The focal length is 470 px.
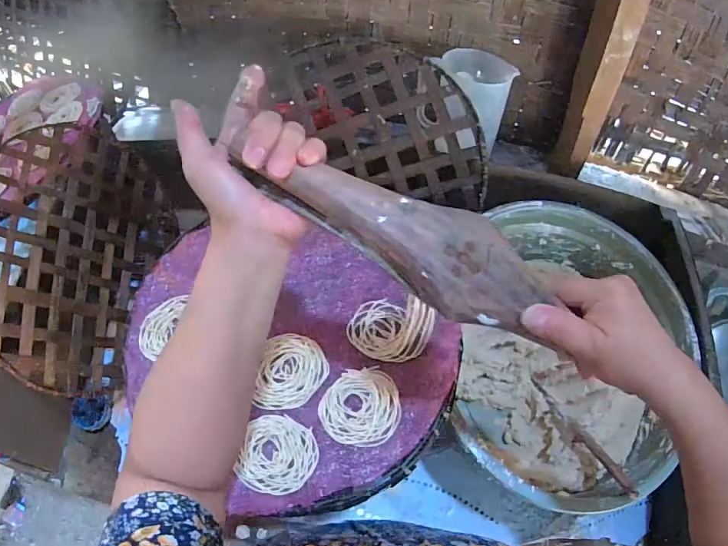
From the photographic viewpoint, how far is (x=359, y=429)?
0.425 meters

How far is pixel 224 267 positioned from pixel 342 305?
22.4cm

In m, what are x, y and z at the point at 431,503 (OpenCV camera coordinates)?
(0.101, 0.307, 0.583)

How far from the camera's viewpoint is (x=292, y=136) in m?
0.287

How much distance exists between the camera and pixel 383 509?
22.54 inches

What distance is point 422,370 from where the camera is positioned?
46.2 cm

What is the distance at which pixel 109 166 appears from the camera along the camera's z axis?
2.046 feet

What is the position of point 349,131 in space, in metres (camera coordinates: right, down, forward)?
(-0.017, -0.210, 0.680)

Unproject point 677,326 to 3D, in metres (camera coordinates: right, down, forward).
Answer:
(0.461, 0.062, 0.573)

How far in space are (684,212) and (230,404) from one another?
92.7cm

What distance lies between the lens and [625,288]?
10.70 inches

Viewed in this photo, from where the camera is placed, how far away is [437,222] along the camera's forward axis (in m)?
0.291

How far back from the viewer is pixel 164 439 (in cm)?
29.0

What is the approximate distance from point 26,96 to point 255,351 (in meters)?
0.747

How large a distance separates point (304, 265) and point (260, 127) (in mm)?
252

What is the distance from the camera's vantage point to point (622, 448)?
22.07 inches

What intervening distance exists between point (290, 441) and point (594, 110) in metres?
0.639
